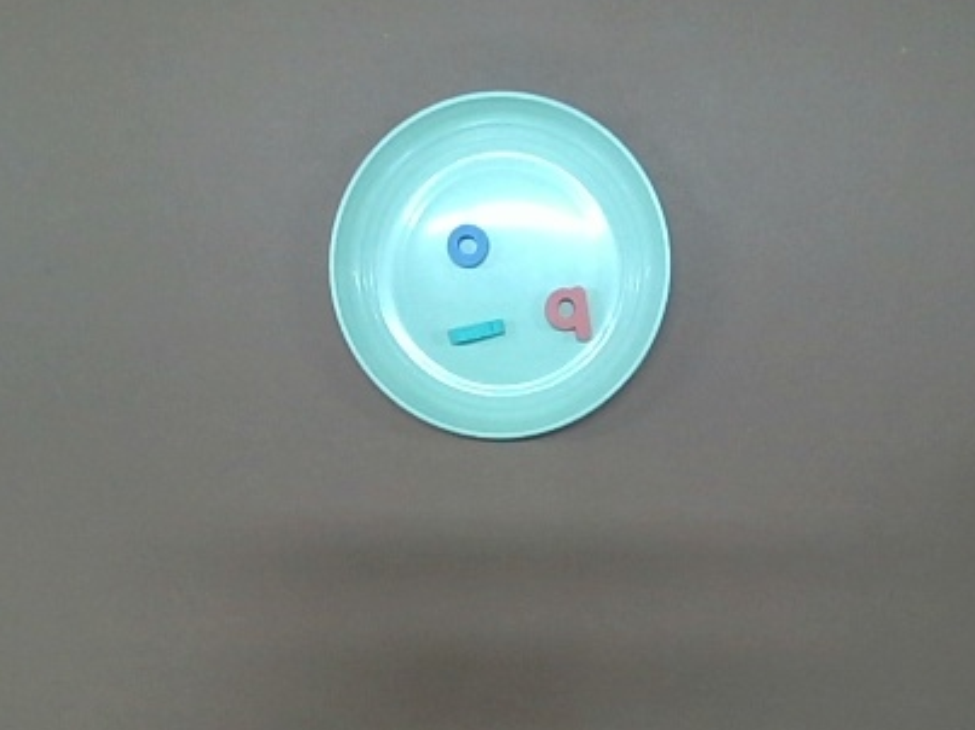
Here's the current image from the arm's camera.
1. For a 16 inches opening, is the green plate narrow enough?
Yes
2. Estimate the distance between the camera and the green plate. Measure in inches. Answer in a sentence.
The green plate lies at roughly 21.9 inches from the camera.
